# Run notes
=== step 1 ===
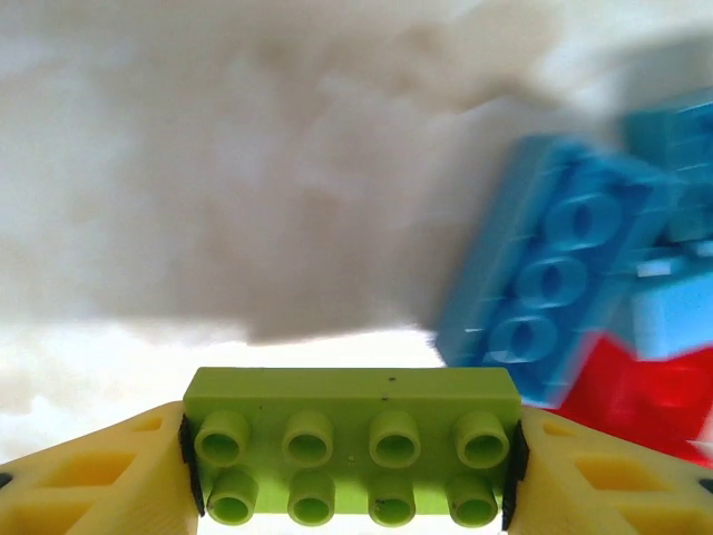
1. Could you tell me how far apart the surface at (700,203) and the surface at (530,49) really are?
About 5.7 centimetres.
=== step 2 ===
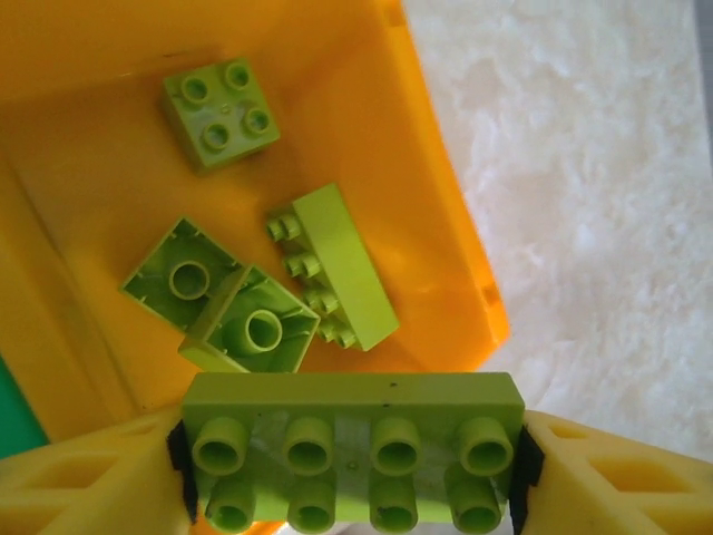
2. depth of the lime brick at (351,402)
About 7.9 centimetres.
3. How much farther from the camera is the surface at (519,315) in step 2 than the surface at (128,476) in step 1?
19.6 centimetres.
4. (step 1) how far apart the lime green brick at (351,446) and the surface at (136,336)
About 7.5 centimetres.
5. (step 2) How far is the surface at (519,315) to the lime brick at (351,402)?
About 20.7 centimetres.
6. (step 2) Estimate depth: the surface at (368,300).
About 16.9 centimetres.
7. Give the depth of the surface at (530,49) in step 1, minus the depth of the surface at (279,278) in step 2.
-7.3 centimetres.
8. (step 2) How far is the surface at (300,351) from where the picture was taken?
About 14.5 centimetres.
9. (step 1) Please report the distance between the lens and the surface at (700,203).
About 10.6 centimetres.
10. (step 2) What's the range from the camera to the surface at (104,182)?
About 15.4 centimetres.
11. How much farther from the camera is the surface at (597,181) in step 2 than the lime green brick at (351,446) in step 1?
21.2 centimetres.
